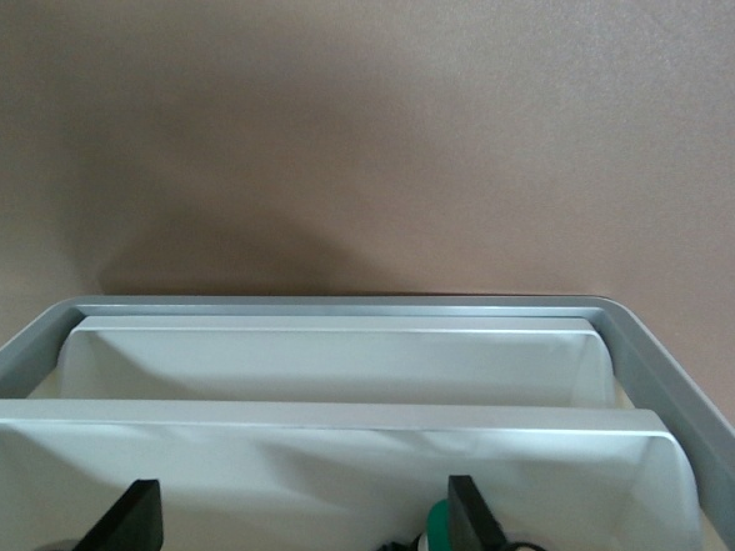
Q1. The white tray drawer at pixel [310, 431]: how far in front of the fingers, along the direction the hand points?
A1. 0.6 centimeters

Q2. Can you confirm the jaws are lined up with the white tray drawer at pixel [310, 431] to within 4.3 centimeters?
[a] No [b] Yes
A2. [b]

